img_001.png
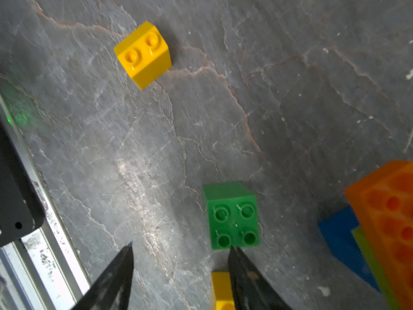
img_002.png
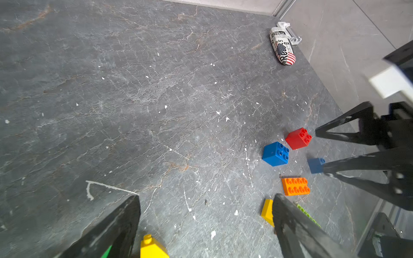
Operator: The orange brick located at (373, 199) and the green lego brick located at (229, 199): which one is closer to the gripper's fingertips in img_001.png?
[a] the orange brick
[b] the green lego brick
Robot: b
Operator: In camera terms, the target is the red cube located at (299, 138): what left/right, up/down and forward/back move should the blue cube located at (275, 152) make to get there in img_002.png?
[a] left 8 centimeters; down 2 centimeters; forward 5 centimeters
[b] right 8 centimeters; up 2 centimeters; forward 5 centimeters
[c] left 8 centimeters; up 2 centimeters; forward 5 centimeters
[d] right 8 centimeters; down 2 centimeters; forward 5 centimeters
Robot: b
